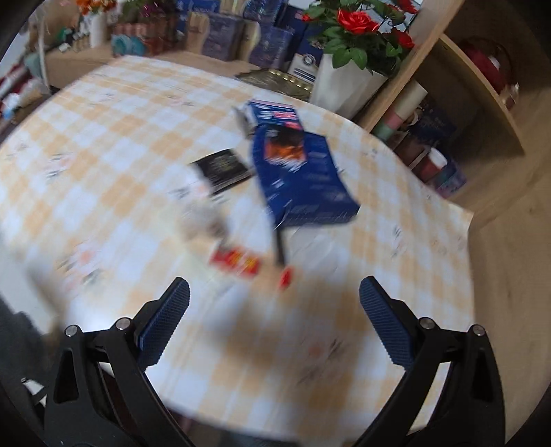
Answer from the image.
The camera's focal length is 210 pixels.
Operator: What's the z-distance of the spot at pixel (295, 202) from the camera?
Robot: 230 mm
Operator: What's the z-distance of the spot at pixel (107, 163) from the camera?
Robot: 216 mm
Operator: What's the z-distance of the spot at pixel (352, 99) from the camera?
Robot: 424 mm
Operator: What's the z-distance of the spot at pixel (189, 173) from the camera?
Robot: 254 mm
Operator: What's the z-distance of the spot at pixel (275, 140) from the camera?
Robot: 286 mm
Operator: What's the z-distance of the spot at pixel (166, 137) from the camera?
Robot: 270 mm
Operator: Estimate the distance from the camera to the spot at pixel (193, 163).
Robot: 243 mm
